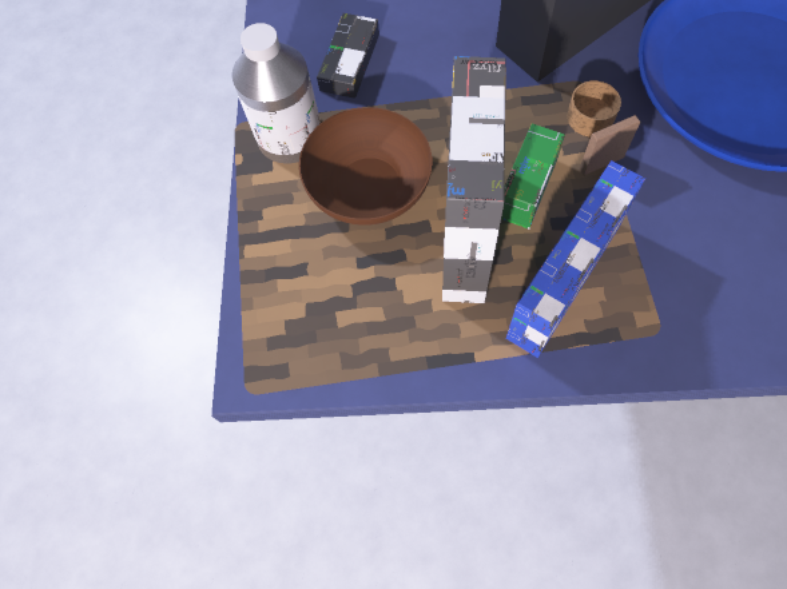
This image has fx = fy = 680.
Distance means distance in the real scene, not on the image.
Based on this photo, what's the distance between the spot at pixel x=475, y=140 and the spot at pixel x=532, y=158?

7 inches

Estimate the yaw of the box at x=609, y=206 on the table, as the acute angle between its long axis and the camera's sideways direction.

55 deg

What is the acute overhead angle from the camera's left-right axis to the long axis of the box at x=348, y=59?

74 deg

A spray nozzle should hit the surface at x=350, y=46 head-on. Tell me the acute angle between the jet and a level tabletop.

90 deg

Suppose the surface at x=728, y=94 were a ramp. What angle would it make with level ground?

0 deg

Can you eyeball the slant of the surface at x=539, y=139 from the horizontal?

0 deg

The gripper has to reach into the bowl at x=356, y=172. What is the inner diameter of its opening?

5 inches

